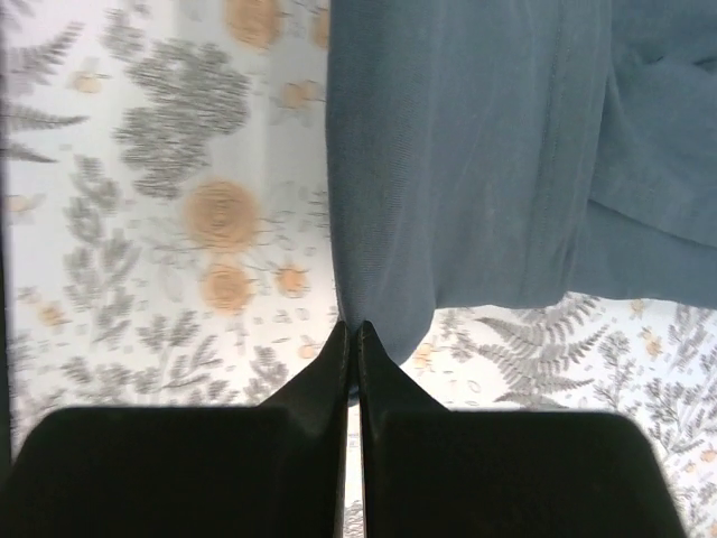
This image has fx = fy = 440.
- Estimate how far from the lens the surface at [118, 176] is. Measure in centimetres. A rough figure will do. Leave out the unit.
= 23
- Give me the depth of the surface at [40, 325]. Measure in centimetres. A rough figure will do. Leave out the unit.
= 25
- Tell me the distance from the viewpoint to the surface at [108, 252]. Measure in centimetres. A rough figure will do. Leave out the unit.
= 24
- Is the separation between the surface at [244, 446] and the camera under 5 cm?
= Yes.
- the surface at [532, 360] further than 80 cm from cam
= No.
